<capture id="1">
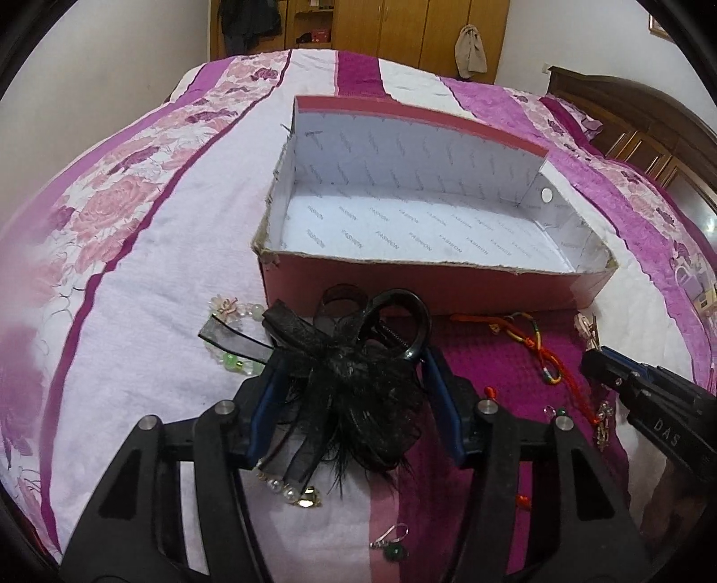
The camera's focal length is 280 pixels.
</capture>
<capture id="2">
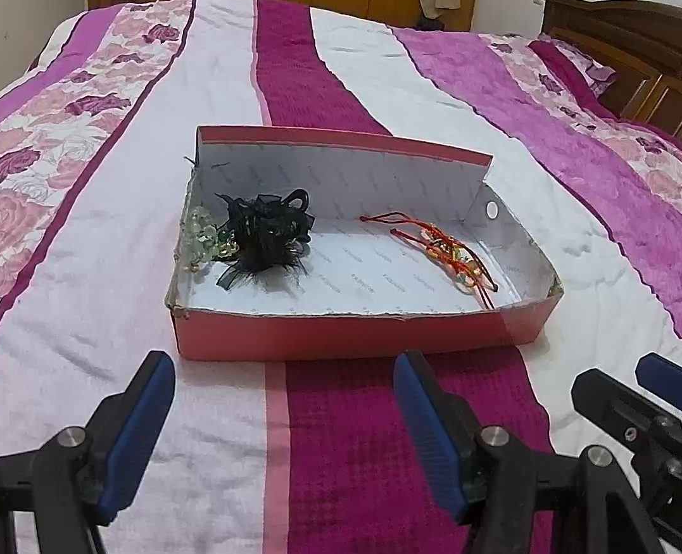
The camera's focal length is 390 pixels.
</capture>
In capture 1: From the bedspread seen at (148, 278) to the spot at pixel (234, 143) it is 9.5 inches.
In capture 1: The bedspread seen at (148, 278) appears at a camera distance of 5.9 inches.
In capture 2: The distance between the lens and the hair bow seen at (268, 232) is 10.9 inches.
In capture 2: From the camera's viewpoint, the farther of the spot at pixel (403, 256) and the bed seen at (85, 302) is the spot at pixel (403, 256).
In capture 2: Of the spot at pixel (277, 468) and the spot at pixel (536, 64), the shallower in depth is the spot at pixel (277, 468).
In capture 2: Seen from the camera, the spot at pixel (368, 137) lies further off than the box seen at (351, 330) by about 3.6 inches.
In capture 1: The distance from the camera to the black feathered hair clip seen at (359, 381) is 3.6 inches.
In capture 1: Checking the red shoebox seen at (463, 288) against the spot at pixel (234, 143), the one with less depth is the red shoebox seen at (463, 288).
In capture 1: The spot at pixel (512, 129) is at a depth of 27.9 inches.
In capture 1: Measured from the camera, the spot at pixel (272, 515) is 3.2 inches away.
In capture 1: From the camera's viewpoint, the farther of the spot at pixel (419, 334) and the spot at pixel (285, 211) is the spot at pixel (285, 211).
